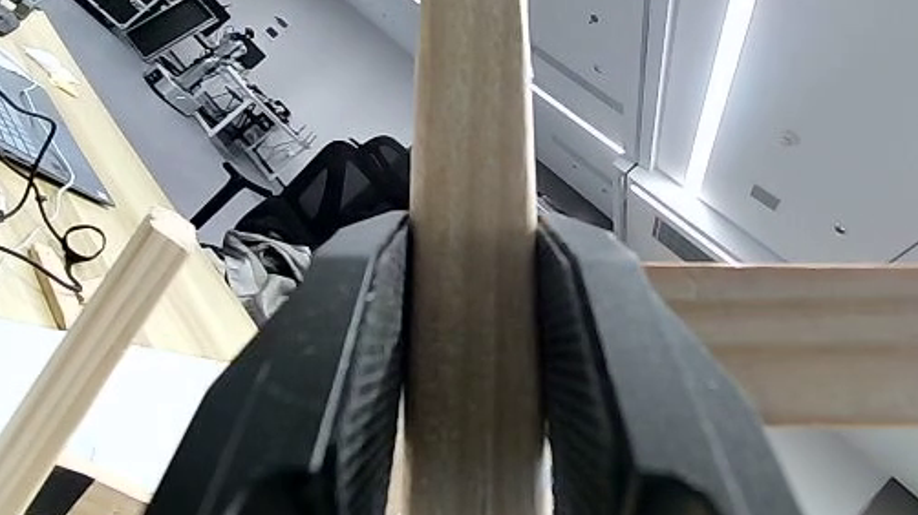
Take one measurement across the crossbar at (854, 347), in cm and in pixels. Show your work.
Real span: about 3.3 cm
Edge pixels: (854, 426), (855, 266)
Apparent span = sqrt((855 - 854)^2 + (426 - 266)^2) = 160 px
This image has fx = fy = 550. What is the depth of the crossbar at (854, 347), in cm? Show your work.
Depth = focal length * real span / apparent span = 550 * 3.3 / 160 = 11.3 cm
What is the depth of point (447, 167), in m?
0.097
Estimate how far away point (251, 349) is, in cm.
6.3
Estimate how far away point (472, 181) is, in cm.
9.6
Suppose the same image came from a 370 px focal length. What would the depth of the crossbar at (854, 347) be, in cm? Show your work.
Depth = focal length * real span / apparent span = 370 * 3.3 / 160 = 7.6 cm
